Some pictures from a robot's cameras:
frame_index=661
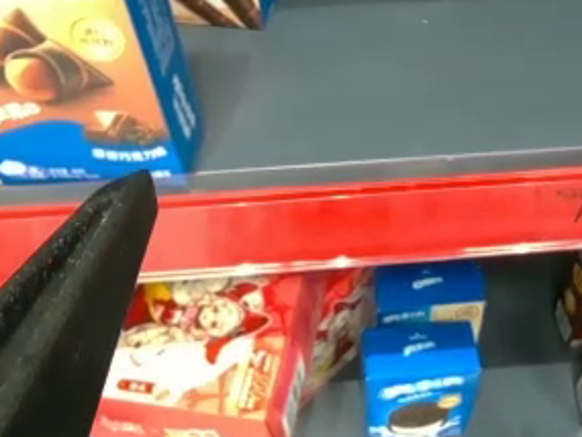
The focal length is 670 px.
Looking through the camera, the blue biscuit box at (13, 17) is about 25.0 cm away.
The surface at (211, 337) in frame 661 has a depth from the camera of 46.8 cm.
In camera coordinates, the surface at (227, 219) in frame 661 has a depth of 31.0 cm.
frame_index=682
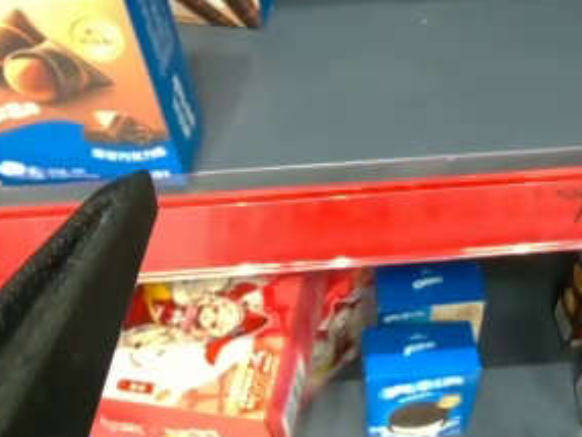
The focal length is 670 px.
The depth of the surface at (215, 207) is 30.7 cm.
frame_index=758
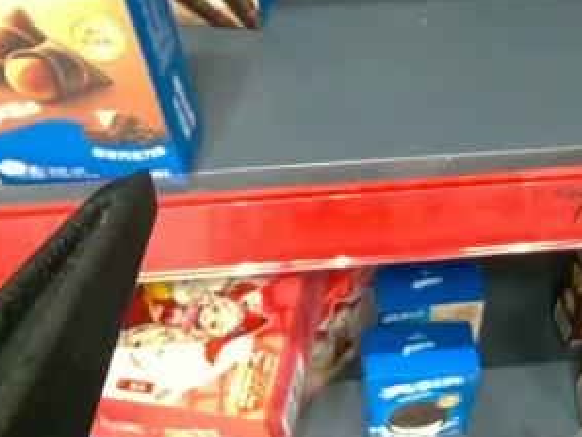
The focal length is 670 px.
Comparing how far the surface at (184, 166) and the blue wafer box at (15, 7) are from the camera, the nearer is the blue wafer box at (15, 7).
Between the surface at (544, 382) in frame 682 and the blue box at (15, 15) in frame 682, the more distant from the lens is the surface at (544, 382) in frame 682.
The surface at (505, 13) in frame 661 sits 37.9 cm from the camera.
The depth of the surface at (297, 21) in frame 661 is 38.8 cm.
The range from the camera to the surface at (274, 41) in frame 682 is 37.8 cm.
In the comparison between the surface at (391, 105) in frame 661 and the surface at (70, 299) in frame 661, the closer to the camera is the surface at (70, 299) in frame 661.
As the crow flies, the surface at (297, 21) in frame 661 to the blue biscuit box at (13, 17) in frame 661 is 17.6 cm.
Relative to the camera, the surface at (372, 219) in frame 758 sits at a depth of 31.1 cm.
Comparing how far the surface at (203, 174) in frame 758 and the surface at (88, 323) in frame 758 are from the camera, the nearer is the surface at (88, 323) in frame 758.
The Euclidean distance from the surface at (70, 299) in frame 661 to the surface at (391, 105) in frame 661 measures 26.2 cm.
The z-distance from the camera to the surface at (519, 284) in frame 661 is 71.8 cm.
